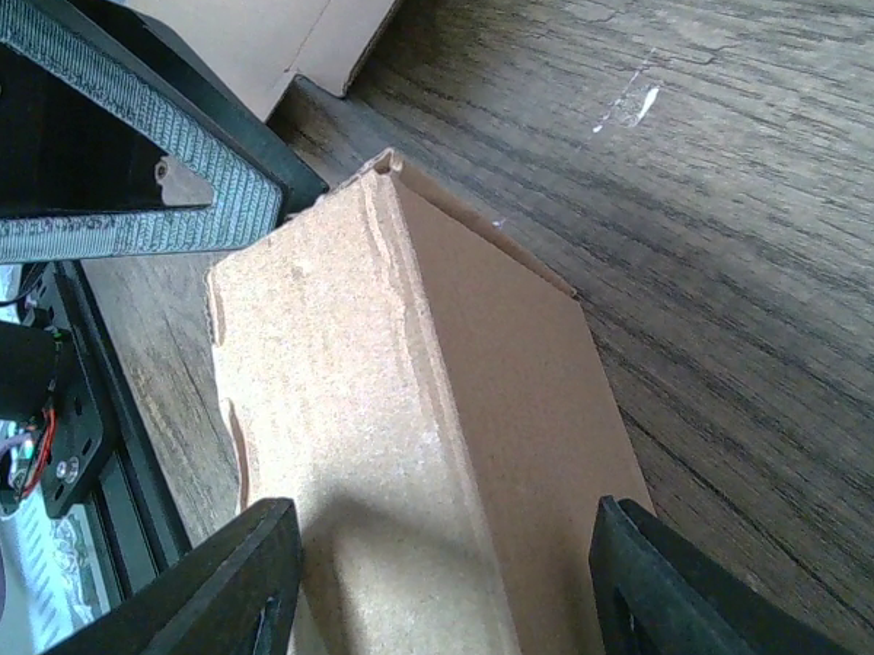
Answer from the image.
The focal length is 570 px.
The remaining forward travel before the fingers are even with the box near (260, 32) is 0.33 m.
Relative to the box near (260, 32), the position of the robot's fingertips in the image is lower.
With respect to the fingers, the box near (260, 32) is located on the left.
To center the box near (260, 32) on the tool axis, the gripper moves 0.12 m left and 0.09 m up.
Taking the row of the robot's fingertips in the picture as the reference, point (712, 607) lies below it.
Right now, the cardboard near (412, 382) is 0.03 m from the gripper tips.
